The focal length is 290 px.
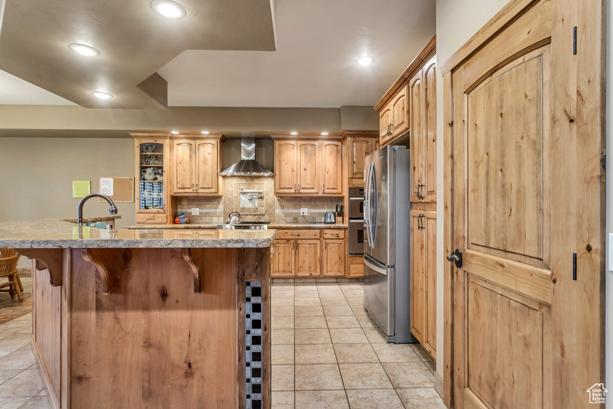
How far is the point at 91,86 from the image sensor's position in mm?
2697

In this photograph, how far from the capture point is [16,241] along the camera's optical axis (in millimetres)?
1264

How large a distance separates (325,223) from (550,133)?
401 cm

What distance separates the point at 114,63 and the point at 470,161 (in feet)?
8.61

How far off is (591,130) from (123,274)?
1.95 m

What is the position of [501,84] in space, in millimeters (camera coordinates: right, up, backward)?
(872, 537, -1297)

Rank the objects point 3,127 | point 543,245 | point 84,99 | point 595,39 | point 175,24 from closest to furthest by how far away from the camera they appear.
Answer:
point 595,39 < point 543,245 < point 175,24 < point 84,99 < point 3,127

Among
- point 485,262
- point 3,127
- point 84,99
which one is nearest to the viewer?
point 485,262

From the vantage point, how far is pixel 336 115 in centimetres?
457

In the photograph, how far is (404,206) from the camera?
257cm

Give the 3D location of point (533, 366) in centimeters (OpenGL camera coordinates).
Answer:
(89, -63, -114)

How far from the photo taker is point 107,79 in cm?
254

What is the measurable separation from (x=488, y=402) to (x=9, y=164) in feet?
22.7

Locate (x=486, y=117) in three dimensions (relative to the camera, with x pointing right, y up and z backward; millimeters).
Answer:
(866, 418, -1400)

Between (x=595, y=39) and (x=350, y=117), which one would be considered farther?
(x=350, y=117)

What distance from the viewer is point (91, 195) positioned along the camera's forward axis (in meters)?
2.15

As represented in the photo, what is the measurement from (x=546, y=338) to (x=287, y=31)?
8.92 ft

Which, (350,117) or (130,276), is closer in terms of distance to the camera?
(130,276)

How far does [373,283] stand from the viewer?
2924mm

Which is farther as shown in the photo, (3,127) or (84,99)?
(3,127)

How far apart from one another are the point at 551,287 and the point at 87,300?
2.04 meters

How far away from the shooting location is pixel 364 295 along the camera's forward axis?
10.9 feet

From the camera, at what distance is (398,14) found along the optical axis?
2.35 m
